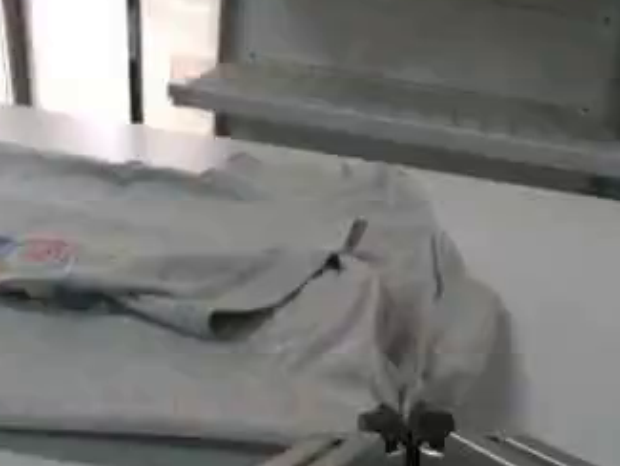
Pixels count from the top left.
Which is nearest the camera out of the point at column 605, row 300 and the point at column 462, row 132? the point at column 605, row 300
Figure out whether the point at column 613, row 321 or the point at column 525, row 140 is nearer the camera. the point at column 613, row 321
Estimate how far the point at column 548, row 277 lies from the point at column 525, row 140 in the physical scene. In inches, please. about 30.7 inches
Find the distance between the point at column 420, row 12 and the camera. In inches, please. about 55.9 inches
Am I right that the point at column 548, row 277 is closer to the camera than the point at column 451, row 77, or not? yes
